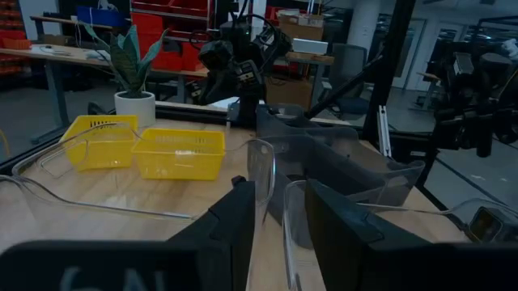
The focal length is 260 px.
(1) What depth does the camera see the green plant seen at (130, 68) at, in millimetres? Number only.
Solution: 625
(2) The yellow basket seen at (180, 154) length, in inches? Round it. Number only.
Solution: 6
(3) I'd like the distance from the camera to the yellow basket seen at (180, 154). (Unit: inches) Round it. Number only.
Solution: 17
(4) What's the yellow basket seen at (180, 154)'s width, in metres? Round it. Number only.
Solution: 0.09
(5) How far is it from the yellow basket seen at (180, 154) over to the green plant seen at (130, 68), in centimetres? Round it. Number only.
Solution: 33
